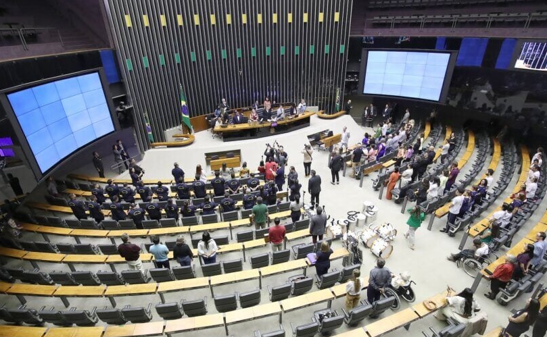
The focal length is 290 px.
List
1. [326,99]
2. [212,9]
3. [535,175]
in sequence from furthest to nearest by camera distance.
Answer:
[326,99]
[212,9]
[535,175]

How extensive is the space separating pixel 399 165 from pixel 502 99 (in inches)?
268

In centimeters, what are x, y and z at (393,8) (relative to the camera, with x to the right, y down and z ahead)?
(695, -926, 1691)

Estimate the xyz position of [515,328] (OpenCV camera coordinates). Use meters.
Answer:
(4.02, 2.66, 4.95)

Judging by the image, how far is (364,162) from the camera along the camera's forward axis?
1189cm

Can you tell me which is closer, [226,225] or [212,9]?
[226,225]

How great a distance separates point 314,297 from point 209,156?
29.1 feet

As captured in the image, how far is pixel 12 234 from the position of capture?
7.15 meters

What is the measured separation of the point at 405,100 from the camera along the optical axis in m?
17.0

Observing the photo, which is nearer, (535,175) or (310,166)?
(535,175)

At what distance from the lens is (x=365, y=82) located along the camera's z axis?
53.8 feet

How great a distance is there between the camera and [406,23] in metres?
15.9

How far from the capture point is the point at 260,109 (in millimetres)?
15922

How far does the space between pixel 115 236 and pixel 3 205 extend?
2.49m

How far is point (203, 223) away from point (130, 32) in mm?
9876

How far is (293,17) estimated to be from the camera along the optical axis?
1629cm

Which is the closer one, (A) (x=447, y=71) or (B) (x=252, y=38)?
(A) (x=447, y=71)

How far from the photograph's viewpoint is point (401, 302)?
20.0 feet

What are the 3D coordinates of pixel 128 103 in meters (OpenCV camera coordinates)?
(-6.63, -2.96, 13.36)

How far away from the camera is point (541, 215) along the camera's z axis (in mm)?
8682

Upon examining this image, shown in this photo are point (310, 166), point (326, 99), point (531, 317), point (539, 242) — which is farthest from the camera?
point (326, 99)

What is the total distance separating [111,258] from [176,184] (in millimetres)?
3658

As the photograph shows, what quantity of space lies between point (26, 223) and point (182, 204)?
4.22m
